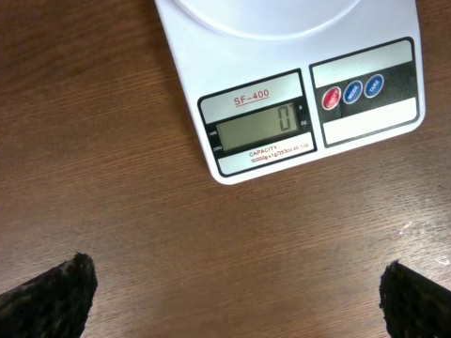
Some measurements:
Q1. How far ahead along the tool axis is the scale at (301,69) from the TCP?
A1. 5.1 inches in the pointing direction.

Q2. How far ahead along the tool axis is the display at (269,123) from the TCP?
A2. 4.8 inches in the pointing direction.

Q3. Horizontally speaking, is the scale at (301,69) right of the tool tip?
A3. yes

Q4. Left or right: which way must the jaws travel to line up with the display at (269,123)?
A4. Right, no doubt.

